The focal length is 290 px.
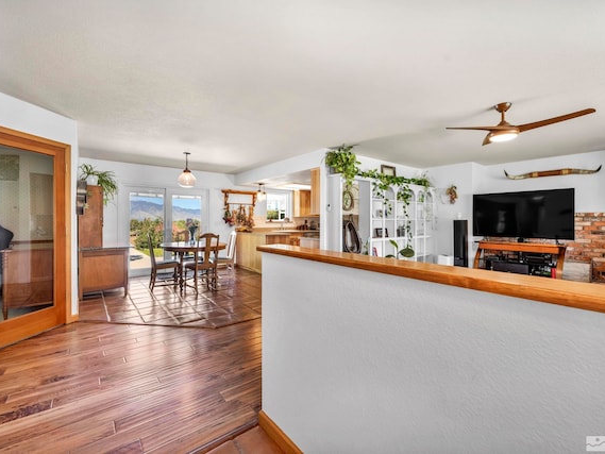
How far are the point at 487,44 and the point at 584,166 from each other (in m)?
4.53

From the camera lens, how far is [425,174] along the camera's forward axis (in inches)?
247

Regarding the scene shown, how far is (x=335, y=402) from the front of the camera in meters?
1.34

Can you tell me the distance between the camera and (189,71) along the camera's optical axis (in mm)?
2346

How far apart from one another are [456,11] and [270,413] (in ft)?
8.31

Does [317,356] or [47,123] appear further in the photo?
[47,123]

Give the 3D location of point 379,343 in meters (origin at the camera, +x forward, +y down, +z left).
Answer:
(1.15, 0.46, -0.30)

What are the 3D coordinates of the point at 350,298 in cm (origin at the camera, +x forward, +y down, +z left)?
(127, 31, -21)

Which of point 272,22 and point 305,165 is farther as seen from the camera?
point 305,165

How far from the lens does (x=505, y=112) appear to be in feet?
9.89

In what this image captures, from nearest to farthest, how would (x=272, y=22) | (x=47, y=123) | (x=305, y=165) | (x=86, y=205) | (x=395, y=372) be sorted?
(x=395, y=372)
(x=272, y=22)
(x=47, y=123)
(x=86, y=205)
(x=305, y=165)

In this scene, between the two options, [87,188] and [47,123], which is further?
[87,188]

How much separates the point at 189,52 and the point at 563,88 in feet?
10.1

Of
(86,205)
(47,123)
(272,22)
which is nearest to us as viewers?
(272,22)

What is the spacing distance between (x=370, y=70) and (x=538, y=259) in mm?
4726

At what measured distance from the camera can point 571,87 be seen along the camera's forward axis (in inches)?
97.4

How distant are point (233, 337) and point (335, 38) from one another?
2.75 meters

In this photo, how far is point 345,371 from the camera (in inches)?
51.1

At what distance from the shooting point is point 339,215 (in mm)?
4610

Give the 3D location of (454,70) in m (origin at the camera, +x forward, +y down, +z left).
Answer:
(2.25, -1.21, -1.18)

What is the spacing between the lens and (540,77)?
2.31 meters

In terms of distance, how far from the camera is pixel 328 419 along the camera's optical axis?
1378 mm

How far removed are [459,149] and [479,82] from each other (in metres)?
2.39
